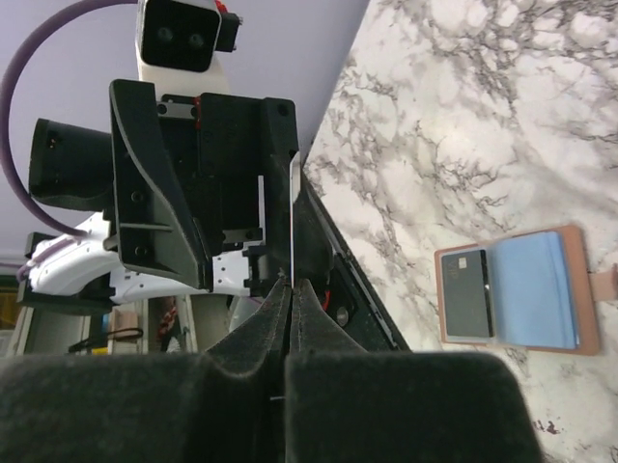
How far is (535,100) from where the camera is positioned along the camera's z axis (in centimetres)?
35.3

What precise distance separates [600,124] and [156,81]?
13.18 inches

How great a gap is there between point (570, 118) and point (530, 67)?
0.232ft

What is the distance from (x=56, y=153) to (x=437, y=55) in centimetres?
43.0

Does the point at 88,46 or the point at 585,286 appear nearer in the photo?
the point at 585,286

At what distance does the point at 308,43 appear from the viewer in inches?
26.86

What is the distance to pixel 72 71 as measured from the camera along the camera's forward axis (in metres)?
0.591

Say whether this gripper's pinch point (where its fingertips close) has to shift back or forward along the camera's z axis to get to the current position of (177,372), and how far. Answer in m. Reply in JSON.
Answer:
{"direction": "back", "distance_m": 0.117}

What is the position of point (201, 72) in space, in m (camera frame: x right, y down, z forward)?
(-0.069, -0.100, 0.234)

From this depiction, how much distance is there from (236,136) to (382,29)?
45.4 centimetres

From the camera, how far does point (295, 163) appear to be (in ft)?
0.738

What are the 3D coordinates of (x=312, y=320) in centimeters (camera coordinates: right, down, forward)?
(0.0, 2.2, 9.7)

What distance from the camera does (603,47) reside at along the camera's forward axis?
30.7 centimetres

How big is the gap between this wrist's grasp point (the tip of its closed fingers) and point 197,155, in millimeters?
113

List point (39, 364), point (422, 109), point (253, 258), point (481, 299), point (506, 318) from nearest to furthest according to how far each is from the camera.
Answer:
1. point (39, 364)
2. point (506, 318)
3. point (481, 299)
4. point (422, 109)
5. point (253, 258)

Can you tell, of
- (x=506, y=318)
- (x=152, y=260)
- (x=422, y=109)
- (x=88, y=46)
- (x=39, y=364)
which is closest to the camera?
(x=39, y=364)

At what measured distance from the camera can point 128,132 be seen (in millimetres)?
177

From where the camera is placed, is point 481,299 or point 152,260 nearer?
point 152,260

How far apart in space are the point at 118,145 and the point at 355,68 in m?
0.533

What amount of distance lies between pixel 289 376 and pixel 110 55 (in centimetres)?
71.0

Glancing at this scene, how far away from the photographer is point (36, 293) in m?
0.456

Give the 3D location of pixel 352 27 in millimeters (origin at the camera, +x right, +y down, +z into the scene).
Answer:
(75, -379, 688)

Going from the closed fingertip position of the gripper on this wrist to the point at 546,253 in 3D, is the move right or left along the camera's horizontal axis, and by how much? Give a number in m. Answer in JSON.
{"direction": "right", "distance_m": 0.206}

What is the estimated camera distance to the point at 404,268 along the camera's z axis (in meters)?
0.494

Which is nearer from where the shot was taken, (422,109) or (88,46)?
(422,109)

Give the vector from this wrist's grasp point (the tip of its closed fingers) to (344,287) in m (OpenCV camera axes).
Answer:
(0.056, 0.065, 0.447)

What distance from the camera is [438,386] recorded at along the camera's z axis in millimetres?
31
